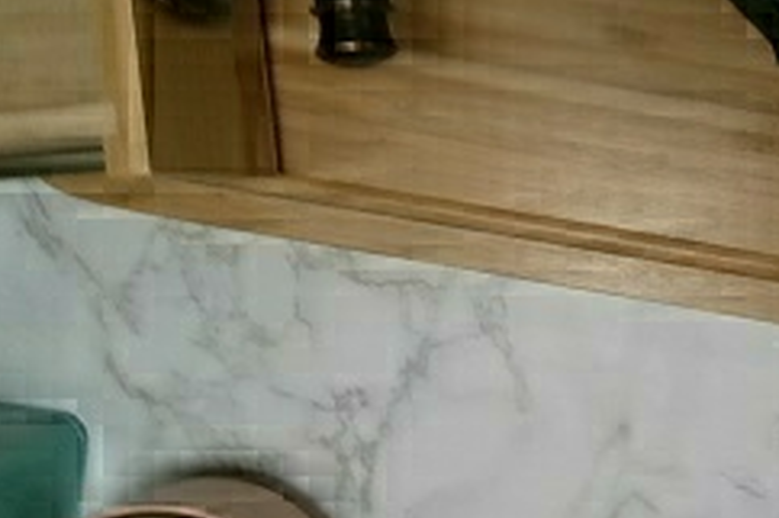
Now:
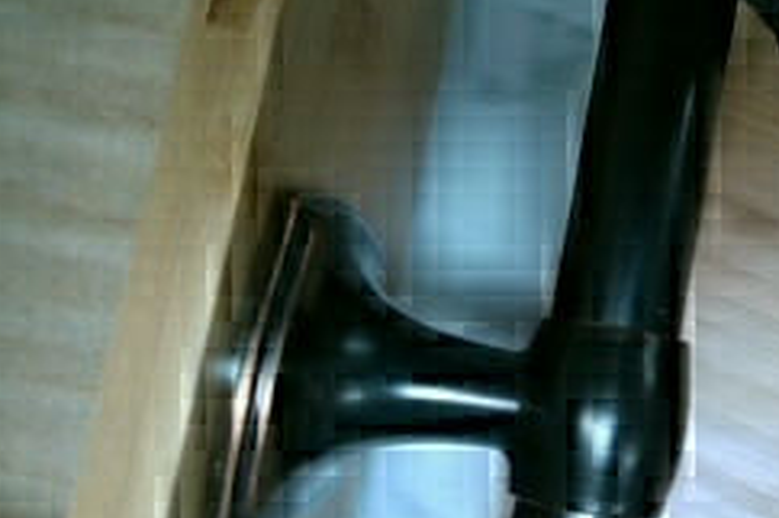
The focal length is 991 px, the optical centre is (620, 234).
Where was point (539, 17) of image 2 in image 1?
out of view
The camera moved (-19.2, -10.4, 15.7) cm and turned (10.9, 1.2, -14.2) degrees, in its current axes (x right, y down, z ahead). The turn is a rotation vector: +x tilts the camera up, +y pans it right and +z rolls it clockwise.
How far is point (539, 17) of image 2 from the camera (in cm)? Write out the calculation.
Same point in image 1: out of view, so can't triangulate
Estimated depth ≈ 25.7 cm
